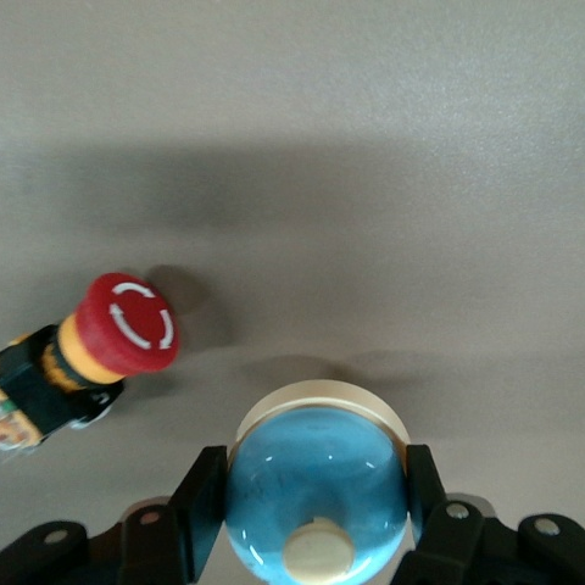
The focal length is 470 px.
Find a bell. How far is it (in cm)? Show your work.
Position in the image: (316, 482)
Endpoints: (227, 479), (406, 485)
Size in pixels = sqrt((406 - 227)^2 + (485 - 479)^2) = 179 px
Actual size ≈ 5.4 cm
Distance from the camera = focal length * actual size / size in pixels = 470 * 5.4 / 179 = 14.2 cm
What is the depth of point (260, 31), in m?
0.15
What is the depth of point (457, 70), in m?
0.16
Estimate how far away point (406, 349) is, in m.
0.19
